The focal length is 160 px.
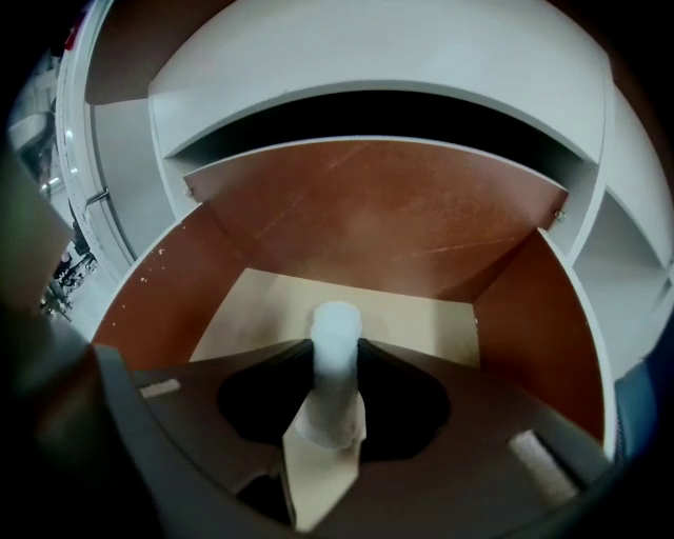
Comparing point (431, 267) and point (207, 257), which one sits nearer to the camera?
point (431, 267)

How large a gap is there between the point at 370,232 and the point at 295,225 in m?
0.055

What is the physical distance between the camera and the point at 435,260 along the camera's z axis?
0.104 meters

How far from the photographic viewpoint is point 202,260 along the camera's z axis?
5.48 inches

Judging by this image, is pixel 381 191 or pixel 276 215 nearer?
pixel 381 191

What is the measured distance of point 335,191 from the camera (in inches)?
3.30

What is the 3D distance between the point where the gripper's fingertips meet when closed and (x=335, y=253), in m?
0.067

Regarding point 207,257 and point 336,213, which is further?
point 207,257

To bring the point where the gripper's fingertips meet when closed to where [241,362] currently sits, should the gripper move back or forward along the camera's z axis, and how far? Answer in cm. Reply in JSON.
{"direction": "back", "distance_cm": 5.9}

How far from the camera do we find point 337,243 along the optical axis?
118 mm

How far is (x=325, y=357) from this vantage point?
0.308ft

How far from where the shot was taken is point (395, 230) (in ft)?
0.308

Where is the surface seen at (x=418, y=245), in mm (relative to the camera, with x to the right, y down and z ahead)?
(54, -13, 98)

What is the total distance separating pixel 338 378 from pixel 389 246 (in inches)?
3.78

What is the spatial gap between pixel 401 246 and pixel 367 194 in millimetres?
44

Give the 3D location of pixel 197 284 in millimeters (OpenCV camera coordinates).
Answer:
(-149, 20, 137)

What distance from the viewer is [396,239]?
100 millimetres

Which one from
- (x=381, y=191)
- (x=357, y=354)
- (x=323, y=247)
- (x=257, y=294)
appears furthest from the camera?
(x=257, y=294)

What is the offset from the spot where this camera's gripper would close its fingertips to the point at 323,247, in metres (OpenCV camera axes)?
(-0.003, -0.068, 0.021)

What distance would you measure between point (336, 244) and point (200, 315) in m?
0.173

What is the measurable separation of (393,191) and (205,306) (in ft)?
0.699

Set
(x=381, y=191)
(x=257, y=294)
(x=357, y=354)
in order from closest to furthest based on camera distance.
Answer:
(x=381, y=191) < (x=357, y=354) < (x=257, y=294)

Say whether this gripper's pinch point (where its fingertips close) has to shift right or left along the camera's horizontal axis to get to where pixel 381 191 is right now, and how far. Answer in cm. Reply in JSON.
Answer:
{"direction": "right", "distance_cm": 3.0}

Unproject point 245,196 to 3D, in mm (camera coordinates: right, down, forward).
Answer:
(-68, -52, 104)

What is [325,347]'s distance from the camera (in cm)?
9.5

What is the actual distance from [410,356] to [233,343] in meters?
0.170

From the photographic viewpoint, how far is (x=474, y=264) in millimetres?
94
